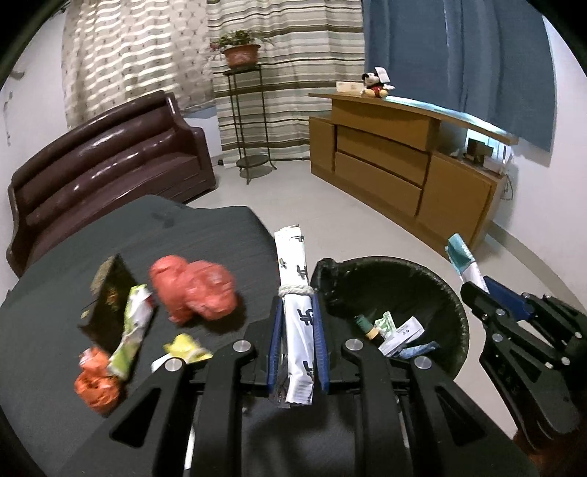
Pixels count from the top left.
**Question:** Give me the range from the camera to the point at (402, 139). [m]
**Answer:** 0.86

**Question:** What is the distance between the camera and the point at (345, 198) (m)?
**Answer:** 1.42

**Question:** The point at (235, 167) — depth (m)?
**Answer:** 1.99

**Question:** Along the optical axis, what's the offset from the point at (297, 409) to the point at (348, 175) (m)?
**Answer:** 1.23

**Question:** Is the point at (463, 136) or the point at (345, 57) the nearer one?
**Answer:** point at (463, 136)

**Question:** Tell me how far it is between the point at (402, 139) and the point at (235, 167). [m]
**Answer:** 1.57

